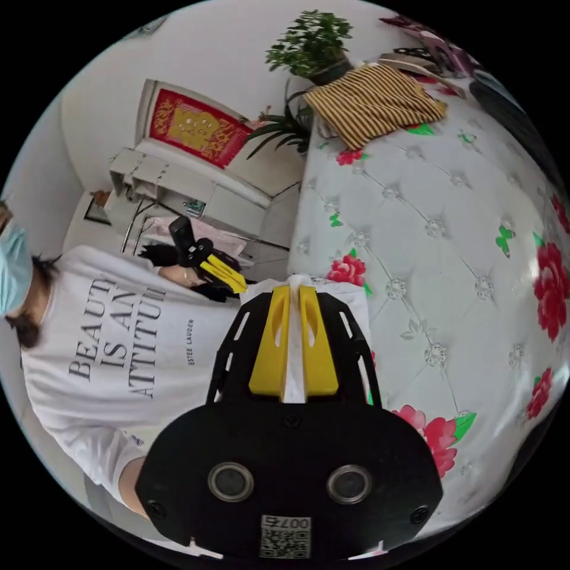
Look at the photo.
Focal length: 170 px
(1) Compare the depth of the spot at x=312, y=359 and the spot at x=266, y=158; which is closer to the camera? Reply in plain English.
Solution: It looks like the spot at x=312, y=359 is nearer.
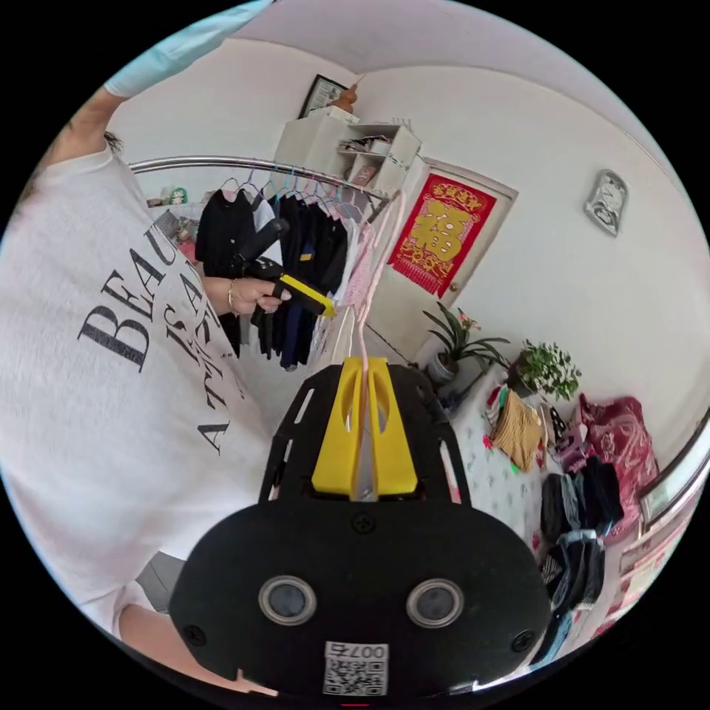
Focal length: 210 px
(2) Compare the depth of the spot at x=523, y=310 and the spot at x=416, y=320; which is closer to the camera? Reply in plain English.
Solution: It looks like the spot at x=523, y=310 is nearer.
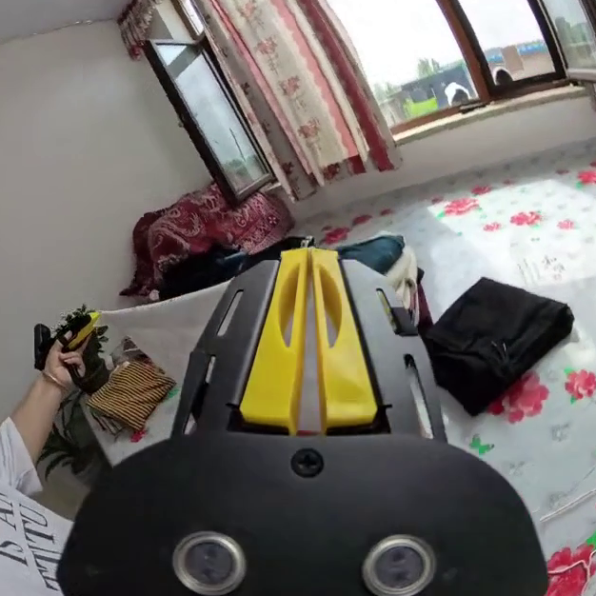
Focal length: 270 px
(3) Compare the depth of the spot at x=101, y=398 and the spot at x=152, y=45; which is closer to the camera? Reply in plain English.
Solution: It looks like the spot at x=101, y=398 is nearer.
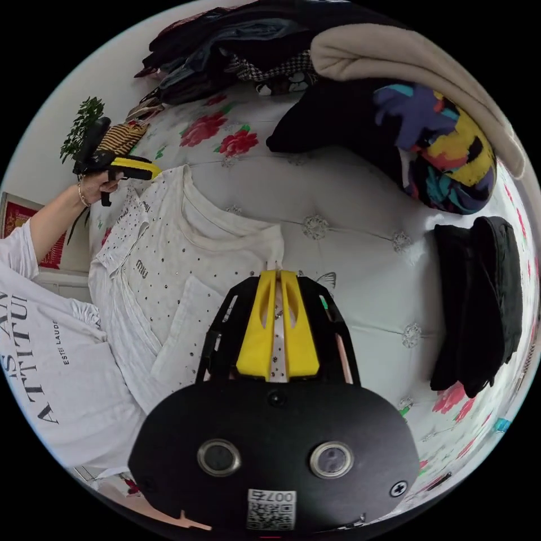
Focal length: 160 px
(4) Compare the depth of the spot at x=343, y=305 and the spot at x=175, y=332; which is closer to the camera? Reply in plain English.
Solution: It looks like the spot at x=343, y=305 is nearer.
